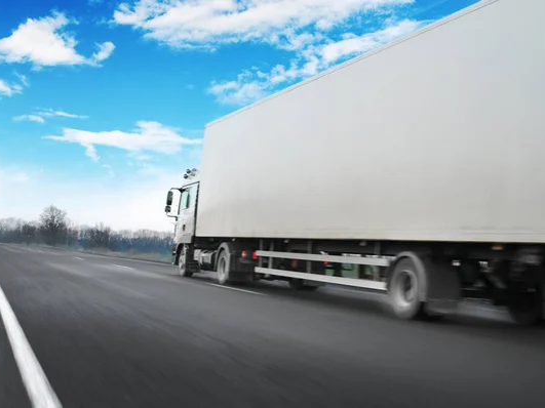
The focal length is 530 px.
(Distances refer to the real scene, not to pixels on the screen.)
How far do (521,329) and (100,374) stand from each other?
6.19m

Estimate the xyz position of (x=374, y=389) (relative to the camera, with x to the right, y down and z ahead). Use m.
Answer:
(0.78, 1.42, 4.06)

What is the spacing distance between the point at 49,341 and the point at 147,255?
126 ft

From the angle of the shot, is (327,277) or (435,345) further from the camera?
(327,277)

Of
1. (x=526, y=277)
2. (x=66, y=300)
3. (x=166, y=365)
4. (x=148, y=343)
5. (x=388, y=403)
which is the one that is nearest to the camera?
(x=388, y=403)

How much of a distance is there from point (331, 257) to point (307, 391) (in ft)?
20.9

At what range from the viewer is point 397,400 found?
377 cm

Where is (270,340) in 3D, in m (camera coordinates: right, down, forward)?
(-0.02, 1.55, 6.00)

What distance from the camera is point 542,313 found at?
7.63 m

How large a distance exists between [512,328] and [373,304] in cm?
310

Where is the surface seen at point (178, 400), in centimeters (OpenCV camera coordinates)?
(-65, 135, 361)

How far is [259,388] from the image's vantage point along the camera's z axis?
3.98m

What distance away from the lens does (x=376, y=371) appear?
15.3 ft

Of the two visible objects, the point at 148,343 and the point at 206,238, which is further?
the point at 206,238

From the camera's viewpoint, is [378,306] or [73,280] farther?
[73,280]

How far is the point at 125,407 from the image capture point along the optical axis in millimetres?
3425

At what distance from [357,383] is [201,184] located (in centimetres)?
1249

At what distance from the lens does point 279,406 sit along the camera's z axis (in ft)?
11.6

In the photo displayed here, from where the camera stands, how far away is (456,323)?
8146 mm

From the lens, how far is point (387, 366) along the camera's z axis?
4.90 metres

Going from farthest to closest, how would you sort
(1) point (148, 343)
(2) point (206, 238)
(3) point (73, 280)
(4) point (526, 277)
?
(2) point (206, 238)
(3) point (73, 280)
(4) point (526, 277)
(1) point (148, 343)

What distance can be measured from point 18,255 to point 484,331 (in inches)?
1224

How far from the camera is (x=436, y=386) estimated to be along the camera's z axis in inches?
165
